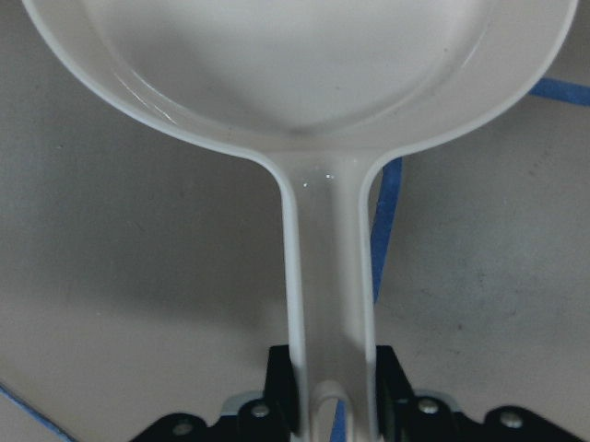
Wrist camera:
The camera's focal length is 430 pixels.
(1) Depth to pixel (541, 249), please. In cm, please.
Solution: About 22.8 centimeters
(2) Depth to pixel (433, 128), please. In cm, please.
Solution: About 16.8 centimeters
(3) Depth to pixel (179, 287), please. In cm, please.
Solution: About 21.9 centimeters
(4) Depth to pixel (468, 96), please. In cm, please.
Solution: About 17.9 centimeters
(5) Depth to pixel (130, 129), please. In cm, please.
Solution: About 20.8 centimeters
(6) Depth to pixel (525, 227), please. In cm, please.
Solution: About 22.6 centimeters
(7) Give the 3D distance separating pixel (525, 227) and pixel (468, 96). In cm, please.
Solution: About 8.8 centimeters
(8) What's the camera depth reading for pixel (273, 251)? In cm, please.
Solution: About 22.0 centimeters
